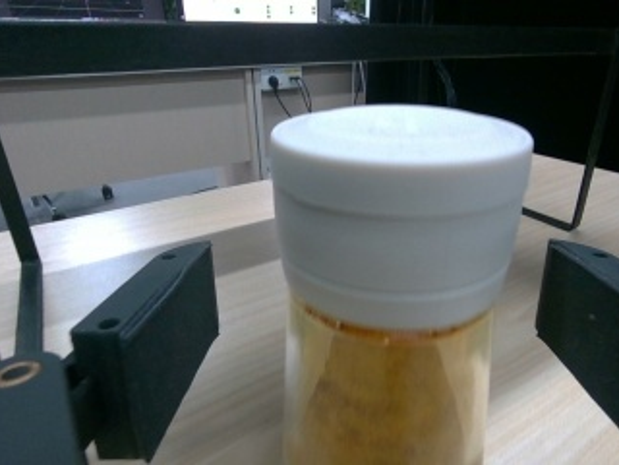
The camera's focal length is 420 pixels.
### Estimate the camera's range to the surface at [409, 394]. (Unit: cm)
9.1 cm.

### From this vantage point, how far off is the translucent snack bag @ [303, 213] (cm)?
No translucent snack bag in this image.

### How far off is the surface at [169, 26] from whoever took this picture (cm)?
15.4 cm.

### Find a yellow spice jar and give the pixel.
[389, 291]

